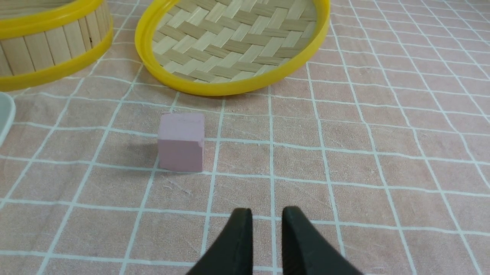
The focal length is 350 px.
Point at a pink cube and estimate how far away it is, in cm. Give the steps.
Pixel: (181, 131)
Opposite edges: (181, 113), (181, 171)
Apparent span = 171 - 113 = 58 px
True span ≈ 4.7 cm
Depth = focal length * true span / apparent span = 350 * 4.7 / 58 = 28.4 cm
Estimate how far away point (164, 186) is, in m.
0.269
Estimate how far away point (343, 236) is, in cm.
25.1
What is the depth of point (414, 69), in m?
0.444
